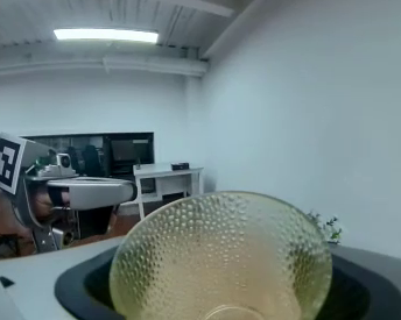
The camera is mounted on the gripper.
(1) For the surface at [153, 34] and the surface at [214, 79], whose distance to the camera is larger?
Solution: The surface at [214, 79] sits farther back.
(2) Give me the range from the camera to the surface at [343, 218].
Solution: About 81 cm from the camera.
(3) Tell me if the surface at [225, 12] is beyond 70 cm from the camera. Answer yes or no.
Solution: yes
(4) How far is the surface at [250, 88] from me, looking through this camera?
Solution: Looks like 153 cm.
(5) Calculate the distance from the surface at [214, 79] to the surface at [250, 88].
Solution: Around 80 cm.
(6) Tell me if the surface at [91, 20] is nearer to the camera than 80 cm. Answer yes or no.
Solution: no
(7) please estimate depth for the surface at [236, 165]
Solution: Approximately 191 cm.
